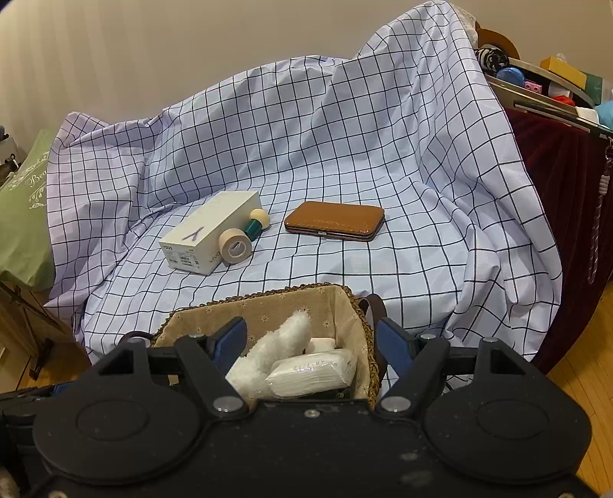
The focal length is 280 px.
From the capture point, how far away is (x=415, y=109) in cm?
51.8

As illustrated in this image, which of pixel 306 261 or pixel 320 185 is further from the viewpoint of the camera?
pixel 320 185

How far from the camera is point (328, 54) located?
0.551 metres

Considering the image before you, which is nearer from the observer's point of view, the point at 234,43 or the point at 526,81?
the point at 526,81

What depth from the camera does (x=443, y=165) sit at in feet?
1.462

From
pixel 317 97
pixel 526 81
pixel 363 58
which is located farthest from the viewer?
pixel 317 97

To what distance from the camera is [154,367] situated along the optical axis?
0.078m

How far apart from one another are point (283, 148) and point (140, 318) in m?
0.464

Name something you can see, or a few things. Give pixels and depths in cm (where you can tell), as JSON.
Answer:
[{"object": "cluttered shelf", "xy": [544, 88]}, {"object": "white tissue pack", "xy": [312, 372], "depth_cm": 20.4}]

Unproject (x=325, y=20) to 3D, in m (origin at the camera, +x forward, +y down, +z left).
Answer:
(0.500, -0.534, -0.026)

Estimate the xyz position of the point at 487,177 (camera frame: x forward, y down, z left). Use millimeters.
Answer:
(319, -99, -228)

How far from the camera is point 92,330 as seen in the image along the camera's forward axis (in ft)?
1.187

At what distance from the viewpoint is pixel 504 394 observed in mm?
51

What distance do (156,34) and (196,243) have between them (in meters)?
0.576

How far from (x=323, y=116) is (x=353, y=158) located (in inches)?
4.42

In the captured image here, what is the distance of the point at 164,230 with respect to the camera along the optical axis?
55.0 cm

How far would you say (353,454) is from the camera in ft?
0.139

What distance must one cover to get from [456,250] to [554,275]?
145 millimetres
